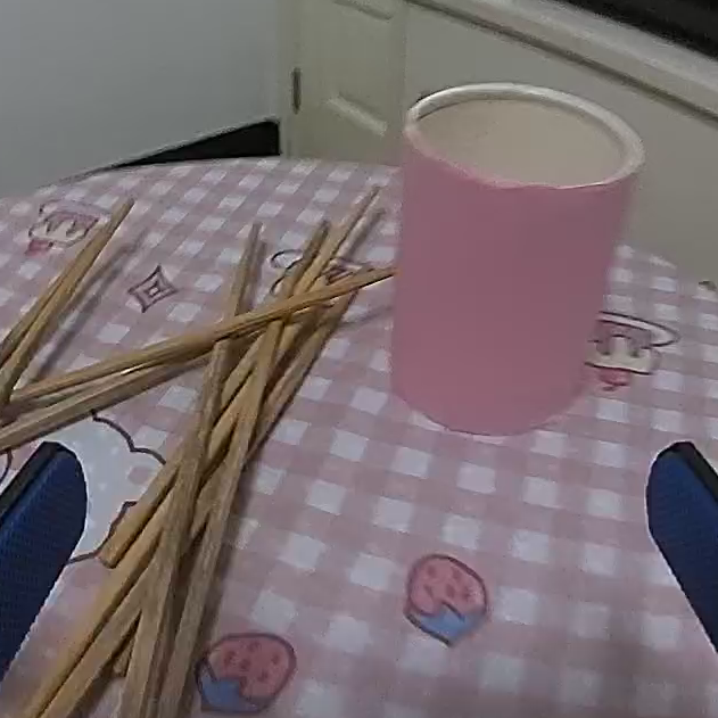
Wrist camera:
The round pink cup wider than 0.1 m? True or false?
False
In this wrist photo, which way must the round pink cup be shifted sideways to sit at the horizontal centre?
left
